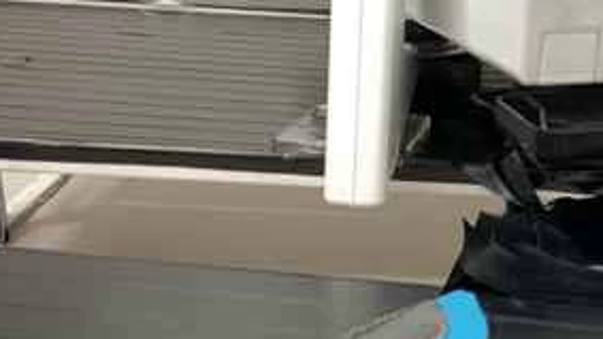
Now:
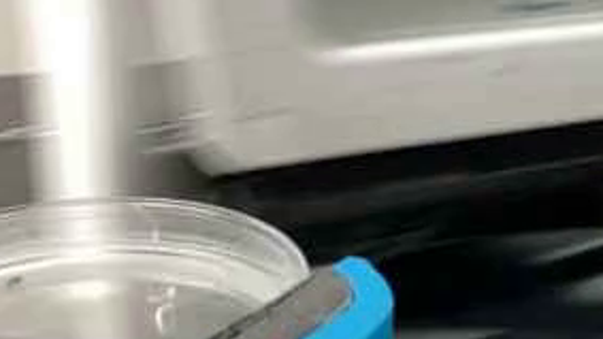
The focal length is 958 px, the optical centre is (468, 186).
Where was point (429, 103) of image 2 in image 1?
out of view
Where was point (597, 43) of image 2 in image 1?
out of view
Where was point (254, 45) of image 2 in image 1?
out of view
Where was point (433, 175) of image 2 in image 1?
out of view
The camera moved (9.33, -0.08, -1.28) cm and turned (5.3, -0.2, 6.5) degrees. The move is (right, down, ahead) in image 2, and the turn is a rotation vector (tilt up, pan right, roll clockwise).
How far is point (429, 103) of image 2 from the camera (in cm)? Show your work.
Same point in image 1: out of view, so can't triangulate
Depth ≈ 32.9 cm
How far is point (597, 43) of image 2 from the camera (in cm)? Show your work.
Same point in image 1: out of view, so can't triangulate
Depth ≈ 35.2 cm
